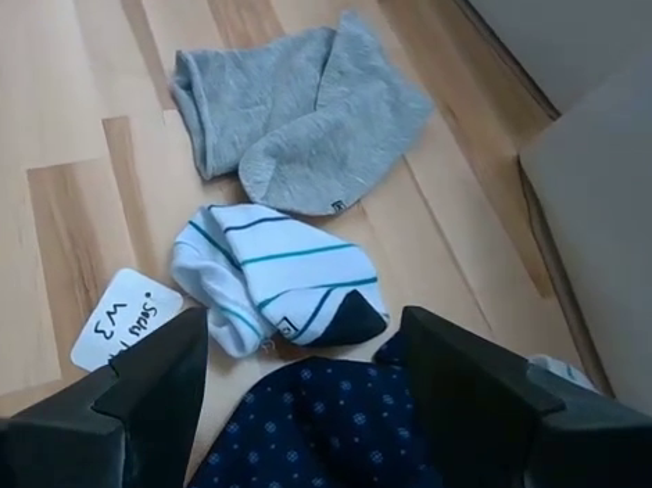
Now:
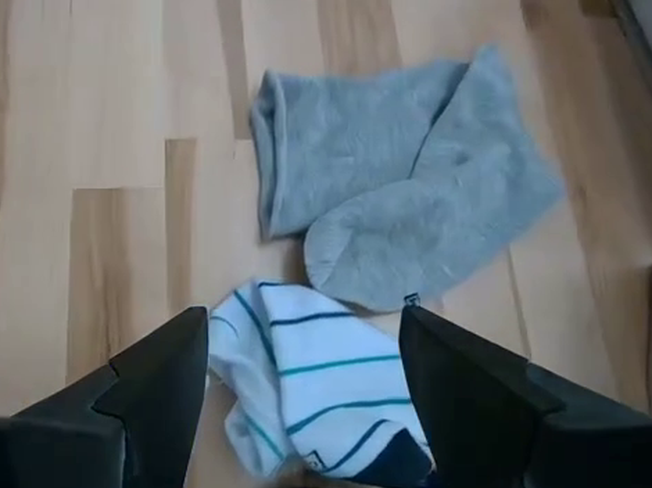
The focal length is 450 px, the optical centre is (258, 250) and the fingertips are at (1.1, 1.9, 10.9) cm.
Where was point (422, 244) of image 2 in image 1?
[336, 164]
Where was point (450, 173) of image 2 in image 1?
[343, 102]
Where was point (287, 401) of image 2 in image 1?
[252, 283]
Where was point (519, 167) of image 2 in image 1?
[396, 95]
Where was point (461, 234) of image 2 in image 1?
[364, 151]
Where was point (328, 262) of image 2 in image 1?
[262, 183]
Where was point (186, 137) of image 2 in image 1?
[119, 116]
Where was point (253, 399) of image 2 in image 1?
[224, 292]
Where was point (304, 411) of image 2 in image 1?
[269, 290]
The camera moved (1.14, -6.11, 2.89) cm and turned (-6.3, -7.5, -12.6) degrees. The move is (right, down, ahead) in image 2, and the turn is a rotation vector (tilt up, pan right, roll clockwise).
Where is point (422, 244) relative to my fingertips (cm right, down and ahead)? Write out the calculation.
In image 1: (336, 164)
Lens distortion: small
Without the rotation = (336, 164) rotated by (6.3, 7.5, 12.6) degrees = (425, 135)
Shift in y = 135 − 244 = -109 px
Pixels from centre = 135 − 250 = -115 px
Depth = (focal length × move down − pixels from centre × move ahead) ÷ shift = (450 × (-6.11) − (-115) × 2.89) ÷ (-109) = (-2749.5 − (-332.35)) ÷ (-109) = -2417.15 ÷ (-109) = 22.2 cm
Right of the camera = (x − centre x) × depth ÷ focal length = (422 − 258) × 22.2 ÷ 450 = 8.1 cm
Down from the camera = (y − centre y) × depth ÷ focal length = (244 − 250) × 22.2 ÷ 450 = -0.3 cm
Offset = (right, down, depth) − fingertips = (8.1, -0.3, 22.2) − (1.1, 1.9, 10.9) = (7.0, -2.2, 11.3) cm
Between the fingers? no
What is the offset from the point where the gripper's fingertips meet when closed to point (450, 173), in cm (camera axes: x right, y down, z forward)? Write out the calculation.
In image 1: (343, 102)
Lens distortion: small
Without the rotation = (343, 102) rotated by (6.3, 7.5, 12.6) degrees = (450, 69)
Shift in y = 69 − 173 = -104 px
Pixels from centre = 69 − 250 = -181 px
Depth = (focal length × move down − pixels from centre × move ahead) ÷ shift = (450 × (-6.11) − (-181) × 2.89) ÷ (-104) = (-2749.5 − (-523.09)) ÷ (-104) = -2226.41 ÷ (-104) = 21.4 cm
Right of the camera = (x − centre x) × depth ÷ focal length = (450 − 258) × 21.4 ÷ 450 = 9.1 cm
Down from the camera = (y − centre y) × depth ÷ focal length = (173 − 250) × 21.4 ÷ 450 = -3.7 cm
Offset = (right, down, depth) − fingertips = (9.1, -3.7, 21.4) − (1.1, 1.9, 10.9) = (8.0, -5.6, 10.5) cm
Between the fingers? no
